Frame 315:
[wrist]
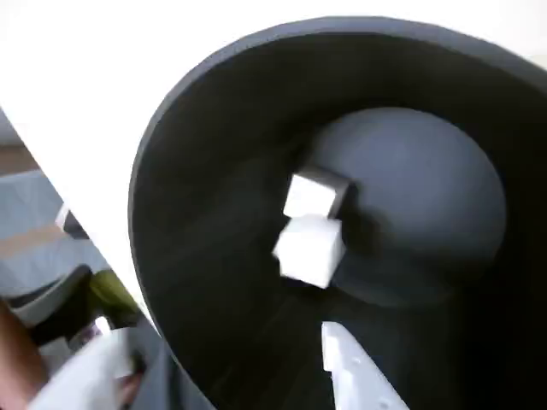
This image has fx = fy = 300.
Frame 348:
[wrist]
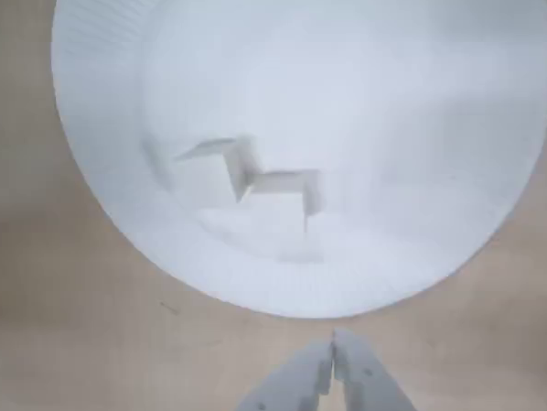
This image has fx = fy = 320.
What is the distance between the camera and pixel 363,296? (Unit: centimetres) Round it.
Roughly 16 centimetres.

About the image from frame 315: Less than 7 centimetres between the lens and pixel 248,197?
no

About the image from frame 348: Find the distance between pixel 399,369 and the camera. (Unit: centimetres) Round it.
About 18 centimetres from the camera.

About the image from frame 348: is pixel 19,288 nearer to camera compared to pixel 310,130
no

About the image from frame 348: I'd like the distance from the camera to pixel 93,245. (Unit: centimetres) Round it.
Its depth is about 19 centimetres.

